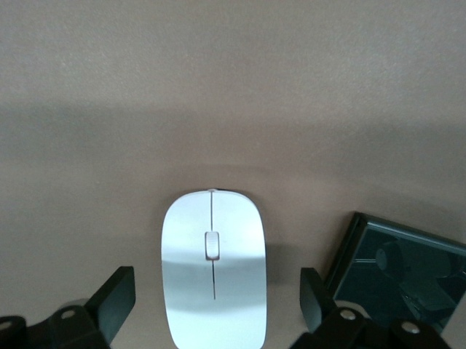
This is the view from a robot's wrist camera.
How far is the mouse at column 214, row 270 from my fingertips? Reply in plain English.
The fingertips are 1.8 cm from the mouse at column 214, row 270.
